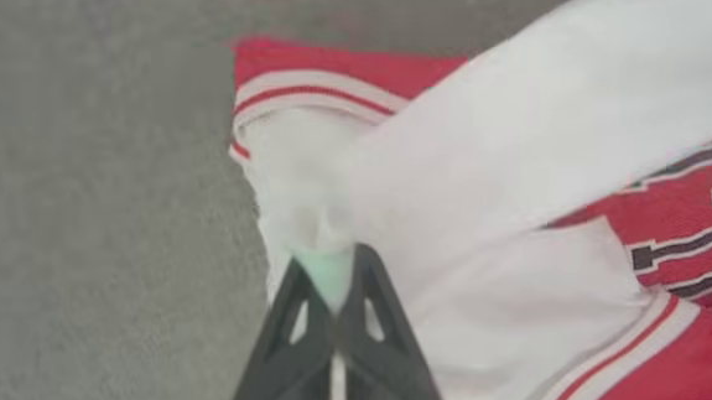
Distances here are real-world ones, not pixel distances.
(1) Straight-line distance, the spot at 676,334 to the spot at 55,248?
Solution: 242 mm
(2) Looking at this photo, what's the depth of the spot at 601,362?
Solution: 235 mm
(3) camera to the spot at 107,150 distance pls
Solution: 229 mm
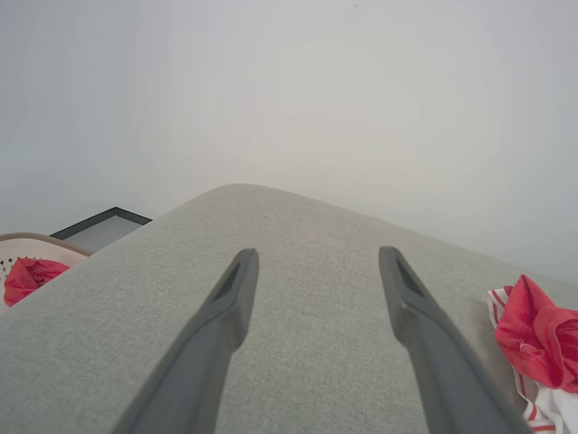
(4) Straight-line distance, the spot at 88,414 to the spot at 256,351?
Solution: 115 mm
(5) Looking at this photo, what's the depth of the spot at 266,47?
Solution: 629 mm
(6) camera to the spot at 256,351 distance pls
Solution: 252 mm
